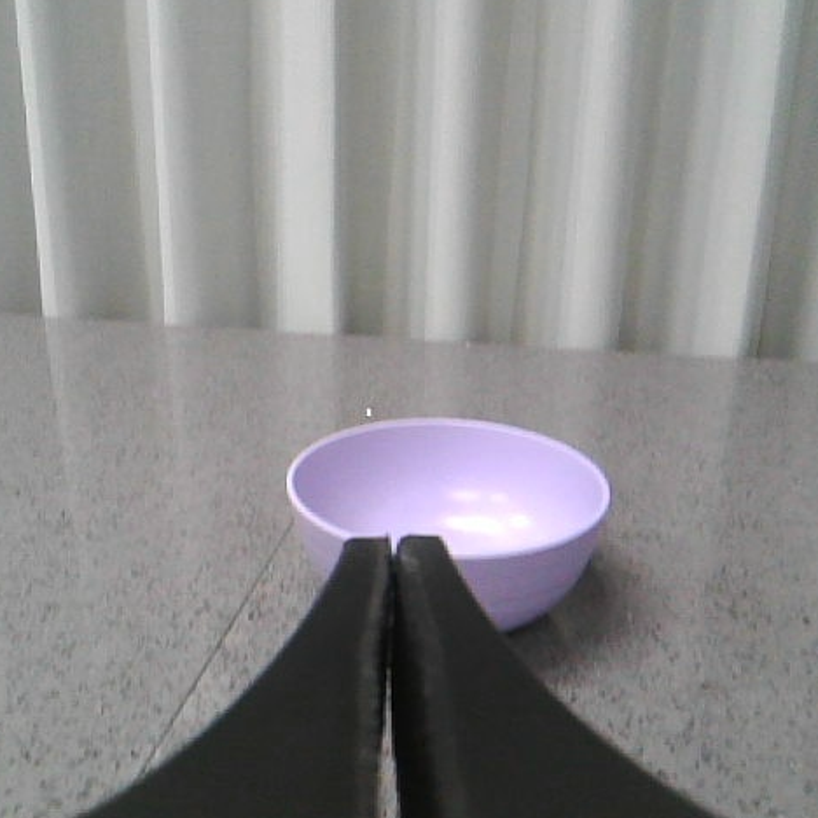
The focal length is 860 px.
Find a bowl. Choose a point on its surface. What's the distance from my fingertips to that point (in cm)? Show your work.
Where the fingertips would meet: pixel (396, 599), depth ≈ 12.0 cm
Bowl: pixel (514, 502), depth ≈ 40.5 cm
Forward = object depth - fingertip depth = 40.5 - 12.0 = 28.5 cm
Right of the fingertips ≈ 5.6 cm
Down from the fingertips ≈ 2.6 cm
Distance = √(forward² + right² + down²) = √(28.5² + 5.6² + 2.6²) = 29.2 cm
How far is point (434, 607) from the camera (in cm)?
9.5
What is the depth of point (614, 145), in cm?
72.6
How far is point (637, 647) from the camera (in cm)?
34.8
